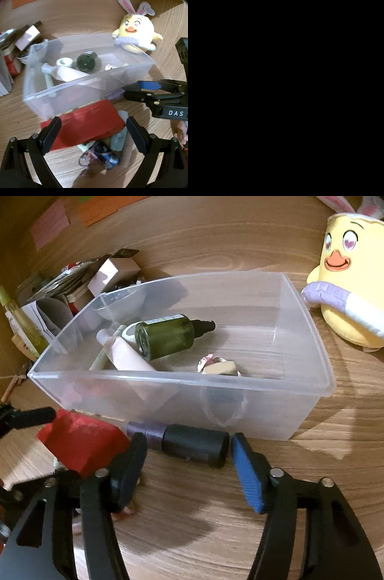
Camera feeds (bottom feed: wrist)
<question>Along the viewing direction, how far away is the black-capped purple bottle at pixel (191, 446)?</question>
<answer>I'd say 118 millimeters.</answer>
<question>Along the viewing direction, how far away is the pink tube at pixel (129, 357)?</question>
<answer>I'd say 194 millimeters.</answer>
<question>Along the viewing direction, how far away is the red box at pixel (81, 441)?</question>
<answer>I'd say 132 millimeters.</answer>
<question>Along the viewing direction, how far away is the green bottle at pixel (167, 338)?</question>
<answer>I'd say 175 millimeters.</answer>
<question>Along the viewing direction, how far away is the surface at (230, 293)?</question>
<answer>I'd say 193 millimeters.</answer>
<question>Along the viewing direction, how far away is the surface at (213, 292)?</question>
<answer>I'd say 197 millimeters.</answer>
